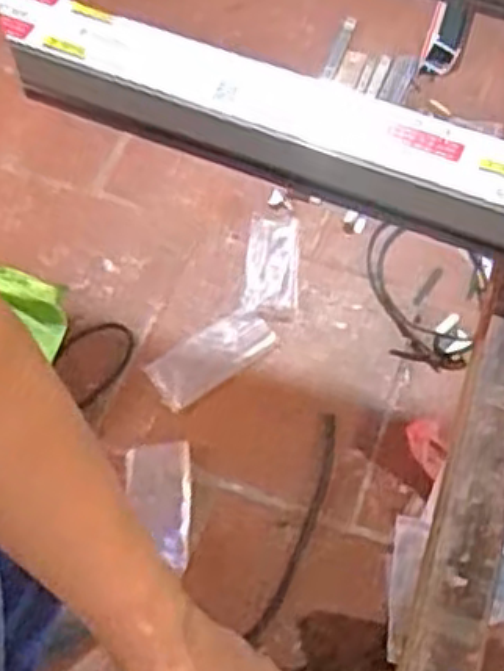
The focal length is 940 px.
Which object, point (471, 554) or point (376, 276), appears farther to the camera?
point (376, 276)

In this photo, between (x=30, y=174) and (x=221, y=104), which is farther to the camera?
(x=30, y=174)

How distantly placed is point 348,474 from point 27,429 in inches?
39.45

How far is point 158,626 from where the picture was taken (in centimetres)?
49.5

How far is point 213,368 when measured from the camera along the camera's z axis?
1.48 meters

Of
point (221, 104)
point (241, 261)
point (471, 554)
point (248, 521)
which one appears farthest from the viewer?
point (241, 261)

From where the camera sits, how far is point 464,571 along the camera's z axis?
508mm

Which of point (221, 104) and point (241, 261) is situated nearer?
point (221, 104)

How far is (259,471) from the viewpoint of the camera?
55.72 inches

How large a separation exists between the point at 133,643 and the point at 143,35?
371mm

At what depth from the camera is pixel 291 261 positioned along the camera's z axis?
5.062 feet

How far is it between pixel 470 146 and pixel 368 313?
0.92 m

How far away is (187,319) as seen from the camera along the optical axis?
1.51m

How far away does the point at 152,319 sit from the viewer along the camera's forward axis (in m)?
1.52

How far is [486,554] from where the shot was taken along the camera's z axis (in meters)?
0.51

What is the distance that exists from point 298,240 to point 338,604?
0.56m

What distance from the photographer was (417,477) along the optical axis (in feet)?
4.49

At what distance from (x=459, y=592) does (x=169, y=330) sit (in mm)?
1041

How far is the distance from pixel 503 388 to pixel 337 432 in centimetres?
88.1

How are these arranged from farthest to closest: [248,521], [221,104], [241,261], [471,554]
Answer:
[241,261]
[248,521]
[221,104]
[471,554]

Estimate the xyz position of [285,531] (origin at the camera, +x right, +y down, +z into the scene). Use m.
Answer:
(0.051, 0.265, 1.379)

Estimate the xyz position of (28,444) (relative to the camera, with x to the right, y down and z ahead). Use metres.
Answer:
(-0.094, 0.044, 0.435)

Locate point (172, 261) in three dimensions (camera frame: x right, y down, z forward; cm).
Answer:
(-12.7, -12.3, 156.8)
